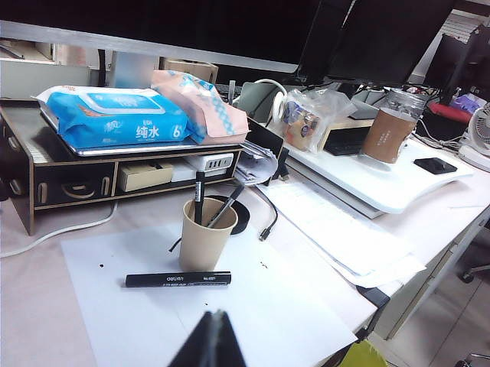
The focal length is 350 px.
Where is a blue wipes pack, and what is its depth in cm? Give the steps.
Location: (96, 116)
Endpoints: (56, 116), (187, 116)
Size in the image = 187 - 56 = 131 px
True size ≈ 18.7 cm
Distance = focal length · true size / size in the image = 350 · 18.7 / 131 = 50.0 cm
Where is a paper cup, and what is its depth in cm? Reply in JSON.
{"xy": [203, 244], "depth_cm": 44.9}
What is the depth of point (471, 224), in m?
0.972
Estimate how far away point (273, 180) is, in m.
0.830
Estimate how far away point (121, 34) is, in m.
0.475
